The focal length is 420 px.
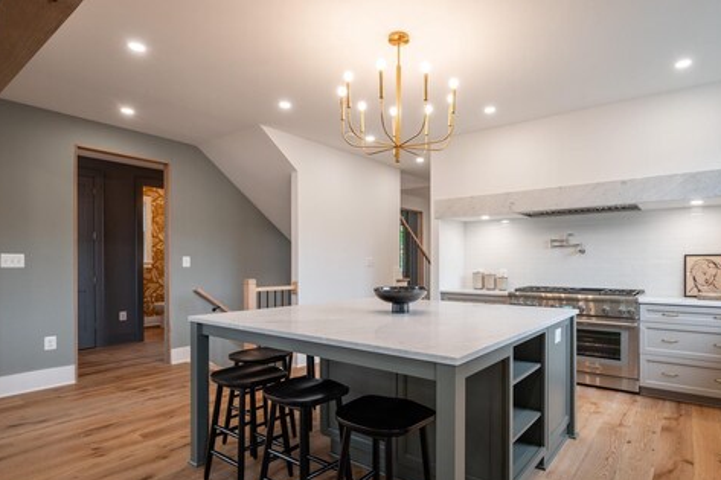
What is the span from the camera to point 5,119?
168 inches

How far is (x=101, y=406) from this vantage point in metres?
3.70

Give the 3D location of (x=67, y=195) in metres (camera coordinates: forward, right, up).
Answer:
(4.59, -2.92, 0.43)

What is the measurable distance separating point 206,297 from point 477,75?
11.2ft

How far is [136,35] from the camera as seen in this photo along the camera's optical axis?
296 cm

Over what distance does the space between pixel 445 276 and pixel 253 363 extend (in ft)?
9.67

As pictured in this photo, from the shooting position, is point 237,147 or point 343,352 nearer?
point 343,352

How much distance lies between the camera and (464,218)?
16.0ft

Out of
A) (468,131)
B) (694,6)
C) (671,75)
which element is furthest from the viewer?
(468,131)

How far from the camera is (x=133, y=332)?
22.2 ft

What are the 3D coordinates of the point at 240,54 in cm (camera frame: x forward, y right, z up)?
(315, -83, 130)

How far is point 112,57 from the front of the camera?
3.26 m

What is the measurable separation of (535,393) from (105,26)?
343 centimetres

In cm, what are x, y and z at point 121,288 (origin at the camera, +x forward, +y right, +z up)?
(675, -360, -77)

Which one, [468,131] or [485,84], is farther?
[468,131]

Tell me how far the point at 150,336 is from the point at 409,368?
23.0 ft

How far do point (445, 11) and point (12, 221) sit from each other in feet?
14.0

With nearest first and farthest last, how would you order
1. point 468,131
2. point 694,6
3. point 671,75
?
point 694,6
point 671,75
point 468,131

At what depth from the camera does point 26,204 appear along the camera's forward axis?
4343 millimetres

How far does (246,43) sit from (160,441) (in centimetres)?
274

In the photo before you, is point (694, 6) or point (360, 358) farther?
point (694, 6)

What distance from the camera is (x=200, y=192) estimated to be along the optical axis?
18.3ft

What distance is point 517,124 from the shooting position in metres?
4.44
